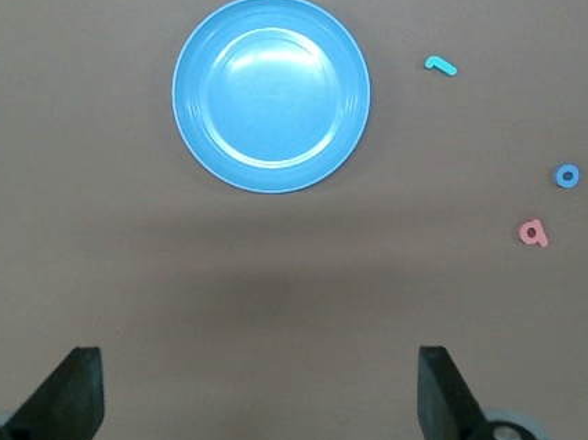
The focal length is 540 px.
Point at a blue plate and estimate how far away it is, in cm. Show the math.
Pixel: (271, 87)
Edge pixels: (173, 93), (369, 93)
Apparent size = 369 - 173 = 196 px
True size ≈ 19.5 cm
Distance = focal length × true size / apparent size = 540 × 19.5 / 196 = 53.7 cm
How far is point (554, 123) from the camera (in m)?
0.56
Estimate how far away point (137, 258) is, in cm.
57.5
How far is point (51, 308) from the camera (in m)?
0.58
